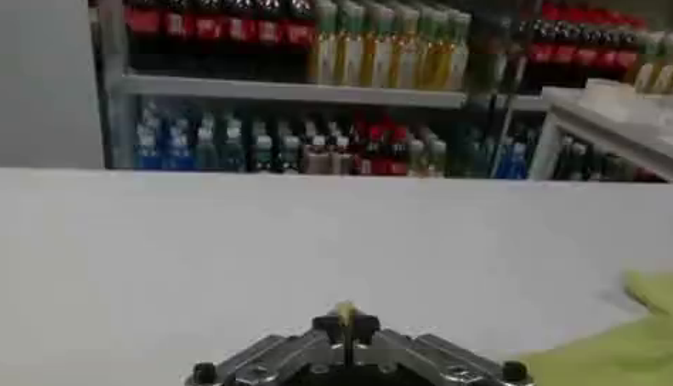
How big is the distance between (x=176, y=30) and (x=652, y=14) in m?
1.642

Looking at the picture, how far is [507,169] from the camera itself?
142.4 cm

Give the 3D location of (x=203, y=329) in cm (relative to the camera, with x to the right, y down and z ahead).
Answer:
(-8.1, 8.4, 28.1)

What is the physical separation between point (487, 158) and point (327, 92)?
0.481 m

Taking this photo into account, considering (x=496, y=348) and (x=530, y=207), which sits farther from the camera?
(x=530, y=207)

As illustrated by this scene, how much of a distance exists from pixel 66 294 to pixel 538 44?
4.420 feet

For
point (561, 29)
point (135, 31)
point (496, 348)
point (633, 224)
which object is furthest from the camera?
point (561, 29)

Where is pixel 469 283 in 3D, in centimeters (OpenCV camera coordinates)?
(10.2, 6.9, 36.2)

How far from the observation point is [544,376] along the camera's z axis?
0.917 ft

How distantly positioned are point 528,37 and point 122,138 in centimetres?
101.9

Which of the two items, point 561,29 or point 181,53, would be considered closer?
point 181,53

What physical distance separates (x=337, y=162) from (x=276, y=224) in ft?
2.932

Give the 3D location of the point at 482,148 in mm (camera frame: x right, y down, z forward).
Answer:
(391, -120, 1287)

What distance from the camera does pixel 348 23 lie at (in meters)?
1.180

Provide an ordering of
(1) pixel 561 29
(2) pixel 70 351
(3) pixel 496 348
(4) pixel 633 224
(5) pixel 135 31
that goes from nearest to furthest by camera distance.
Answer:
(2) pixel 70 351 → (3) pixel 496 348 → (4) pixel 633 224 → (5) pixel 135 31 → (1) pixel 561 29

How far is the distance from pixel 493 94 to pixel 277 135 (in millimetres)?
578

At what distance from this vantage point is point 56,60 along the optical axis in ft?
5.041

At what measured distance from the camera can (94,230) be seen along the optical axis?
0.360 metres

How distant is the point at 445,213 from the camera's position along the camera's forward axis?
0.461m

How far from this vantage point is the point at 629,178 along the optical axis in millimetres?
1423

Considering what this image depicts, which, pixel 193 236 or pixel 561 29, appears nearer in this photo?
pixel 193 236

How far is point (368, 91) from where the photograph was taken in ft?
3.972

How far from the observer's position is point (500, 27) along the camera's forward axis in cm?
117.6
